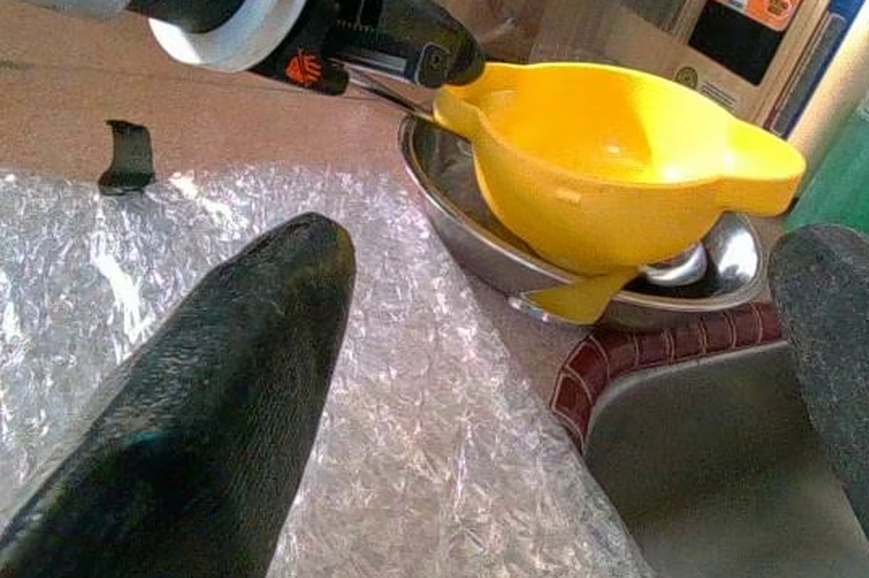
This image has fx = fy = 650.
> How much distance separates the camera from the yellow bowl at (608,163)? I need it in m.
0.305 meters
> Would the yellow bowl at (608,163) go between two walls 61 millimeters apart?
no
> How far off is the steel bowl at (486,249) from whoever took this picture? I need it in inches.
8.8 inches
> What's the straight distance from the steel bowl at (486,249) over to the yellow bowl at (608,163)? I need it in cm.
10.4 centimeters
